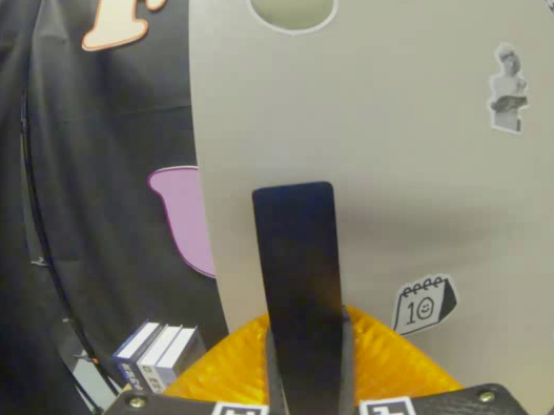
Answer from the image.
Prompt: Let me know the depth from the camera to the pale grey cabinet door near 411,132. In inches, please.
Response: The pale grey cabinet door near 411,132 sits about 5.9 inches away.

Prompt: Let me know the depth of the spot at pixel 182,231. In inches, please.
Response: The spot at pixel 182,231 sits about 28.2 inches away.

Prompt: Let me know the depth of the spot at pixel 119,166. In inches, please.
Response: The spot at pixel 119,166 sits about 27.5 inches away.

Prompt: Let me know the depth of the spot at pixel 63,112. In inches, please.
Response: The spot at pixel 63,112 sits about 26.8 inches away.

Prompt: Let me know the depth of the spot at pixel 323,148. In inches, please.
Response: The spot at pixel 323,148 sits about 5.7 inches away.

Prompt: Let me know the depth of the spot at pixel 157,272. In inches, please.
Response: The spot at pixel 157,272 sits about 28.8 inches away.

